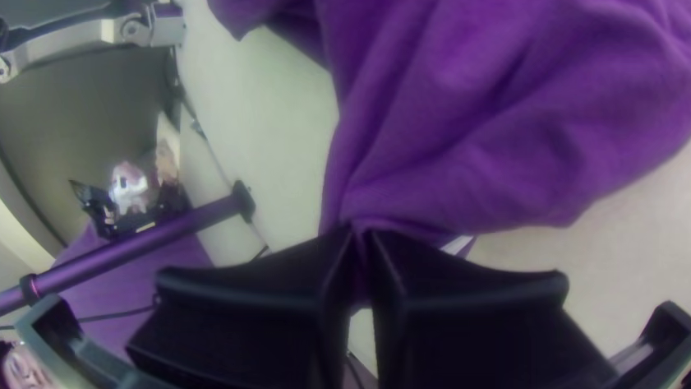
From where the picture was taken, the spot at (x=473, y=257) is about 17 centimeters away.
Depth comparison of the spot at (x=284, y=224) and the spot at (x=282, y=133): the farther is the spot at (x=284, y=224).
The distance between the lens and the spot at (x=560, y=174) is 10 centimeters.
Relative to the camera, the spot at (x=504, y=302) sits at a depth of 4 centimeters.
